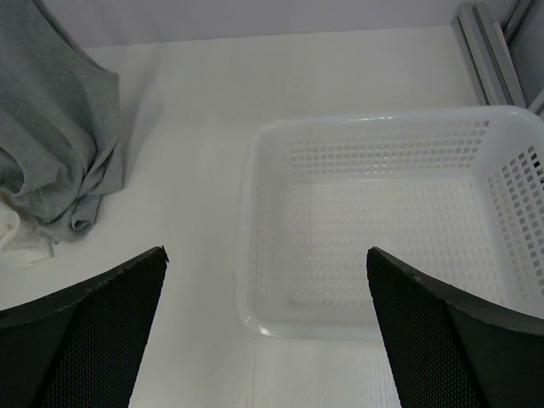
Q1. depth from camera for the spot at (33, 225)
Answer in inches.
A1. It's about 19.3 in away.

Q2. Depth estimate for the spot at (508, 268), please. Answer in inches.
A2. 15.7 in or so.

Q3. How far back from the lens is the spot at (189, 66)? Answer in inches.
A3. It's about 25.8 in away.

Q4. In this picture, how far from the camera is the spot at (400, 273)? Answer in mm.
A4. Roughly 112 mm from the viewpoint.

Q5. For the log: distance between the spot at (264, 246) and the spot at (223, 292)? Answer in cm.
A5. Around 9.9 cm.

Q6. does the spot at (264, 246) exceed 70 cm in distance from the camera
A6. no

